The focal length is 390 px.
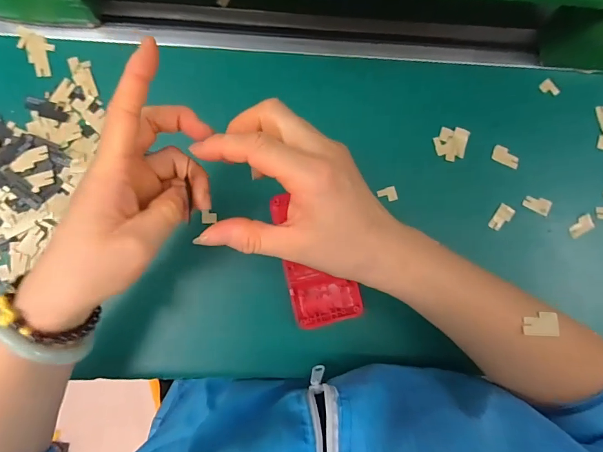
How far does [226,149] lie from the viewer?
0.702ft

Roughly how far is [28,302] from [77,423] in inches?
38.53

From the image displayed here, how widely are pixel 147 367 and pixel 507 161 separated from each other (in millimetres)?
400

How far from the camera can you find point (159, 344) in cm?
37.4

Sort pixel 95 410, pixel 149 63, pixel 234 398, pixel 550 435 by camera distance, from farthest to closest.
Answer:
pixel 95 410 → pixel 234 398 → pixel 550 435 → pixel 149 63

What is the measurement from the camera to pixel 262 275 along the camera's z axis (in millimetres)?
401

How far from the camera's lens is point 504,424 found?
0.810ft

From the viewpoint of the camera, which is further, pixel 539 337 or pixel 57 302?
pixel 539 337

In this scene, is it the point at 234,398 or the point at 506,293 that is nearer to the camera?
the point at 506,293

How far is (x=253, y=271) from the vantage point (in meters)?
0.40

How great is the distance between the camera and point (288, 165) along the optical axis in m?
0.21

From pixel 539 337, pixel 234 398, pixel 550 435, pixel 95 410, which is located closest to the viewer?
pixel 550 435

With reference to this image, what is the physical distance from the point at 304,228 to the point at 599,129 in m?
0.37

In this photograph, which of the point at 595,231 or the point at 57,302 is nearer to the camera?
the point at 57,302

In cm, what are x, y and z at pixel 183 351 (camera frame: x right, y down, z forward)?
(-11.4, 12.1, 37.9)

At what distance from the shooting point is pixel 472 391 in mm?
288

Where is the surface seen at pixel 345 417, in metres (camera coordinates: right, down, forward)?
(0.026, 0.116, 0.239)

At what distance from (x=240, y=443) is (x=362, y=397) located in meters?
0.09

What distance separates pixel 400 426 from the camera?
250mm

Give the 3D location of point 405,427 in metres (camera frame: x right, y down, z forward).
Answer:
(0.065, 0.127, 0.249)

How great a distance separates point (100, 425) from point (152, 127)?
1037mm

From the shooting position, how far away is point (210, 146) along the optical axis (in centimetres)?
21.8

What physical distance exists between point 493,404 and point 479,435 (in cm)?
3.1
